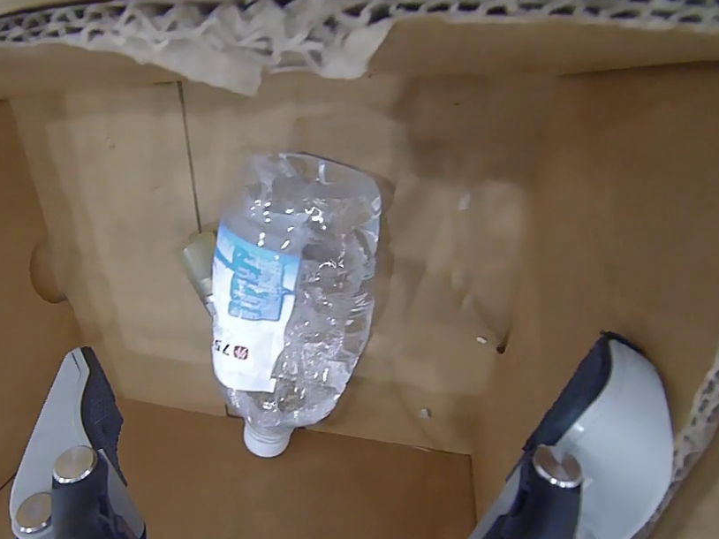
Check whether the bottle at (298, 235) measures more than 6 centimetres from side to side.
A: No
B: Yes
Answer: B
